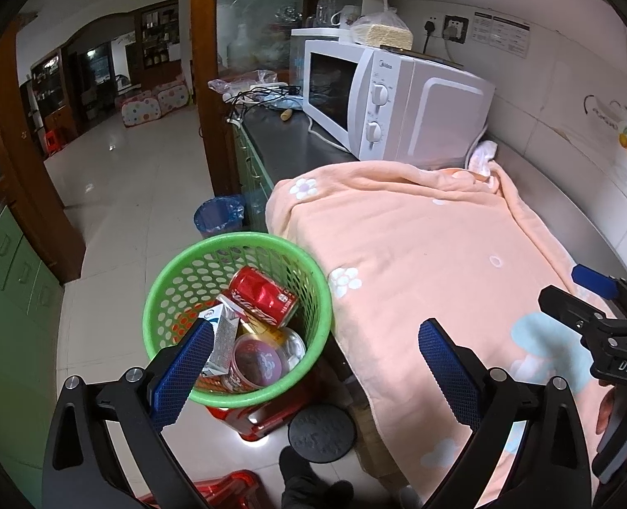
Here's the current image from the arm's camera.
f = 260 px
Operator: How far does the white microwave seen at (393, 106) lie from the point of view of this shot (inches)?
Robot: 13.8 inches
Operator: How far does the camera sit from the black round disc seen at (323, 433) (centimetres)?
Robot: 64.1 centimetres
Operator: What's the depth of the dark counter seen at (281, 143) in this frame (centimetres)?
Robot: 57.8 centimetres
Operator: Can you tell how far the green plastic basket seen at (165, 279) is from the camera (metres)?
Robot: 0.349 metres
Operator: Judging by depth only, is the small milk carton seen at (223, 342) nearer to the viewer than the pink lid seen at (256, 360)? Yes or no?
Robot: yes
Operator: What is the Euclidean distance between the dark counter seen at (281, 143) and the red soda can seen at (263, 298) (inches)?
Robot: 15.2 inches
